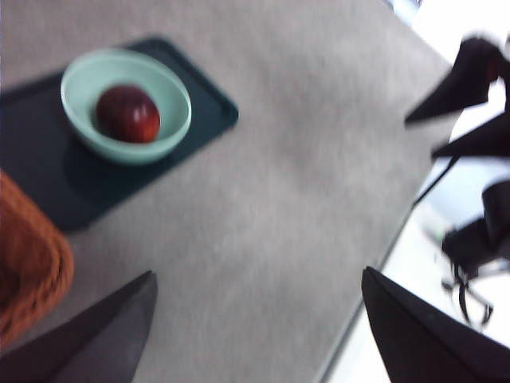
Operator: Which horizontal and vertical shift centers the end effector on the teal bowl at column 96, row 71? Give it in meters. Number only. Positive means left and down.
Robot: [0.173, -0.056]
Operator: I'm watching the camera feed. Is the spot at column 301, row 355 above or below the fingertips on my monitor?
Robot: below
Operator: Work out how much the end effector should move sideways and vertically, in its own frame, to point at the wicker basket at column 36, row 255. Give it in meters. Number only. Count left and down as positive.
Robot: [0.168, 0.068]
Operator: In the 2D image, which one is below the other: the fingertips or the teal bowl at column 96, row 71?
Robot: the fingertips
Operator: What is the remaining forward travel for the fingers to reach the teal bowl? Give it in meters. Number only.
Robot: 0.297
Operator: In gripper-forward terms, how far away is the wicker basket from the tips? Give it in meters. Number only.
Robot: 0.131
